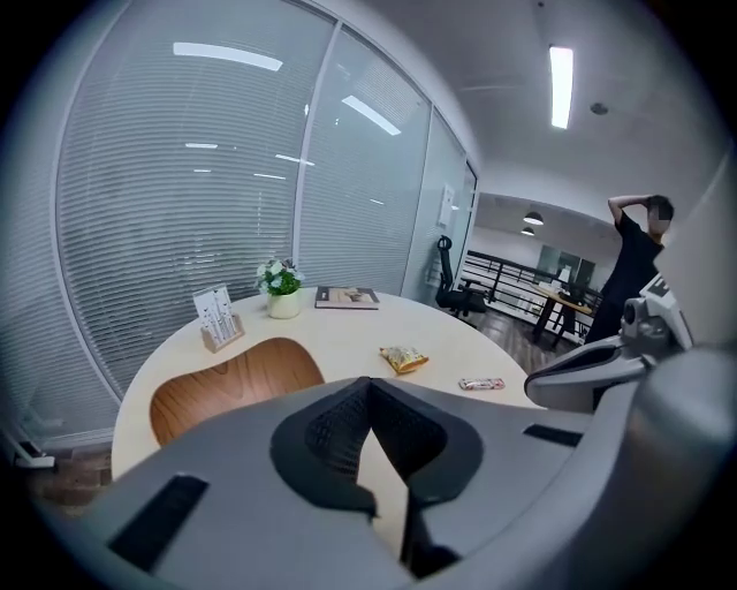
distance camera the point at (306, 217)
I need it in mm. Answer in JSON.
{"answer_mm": 790}

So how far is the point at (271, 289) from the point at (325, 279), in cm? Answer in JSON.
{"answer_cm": 56}

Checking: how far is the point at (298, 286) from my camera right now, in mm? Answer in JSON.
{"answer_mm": 529}

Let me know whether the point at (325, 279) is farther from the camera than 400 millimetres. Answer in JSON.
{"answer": true}

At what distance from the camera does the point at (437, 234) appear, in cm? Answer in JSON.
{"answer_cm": 187}

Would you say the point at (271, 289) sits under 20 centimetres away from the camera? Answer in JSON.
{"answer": false}

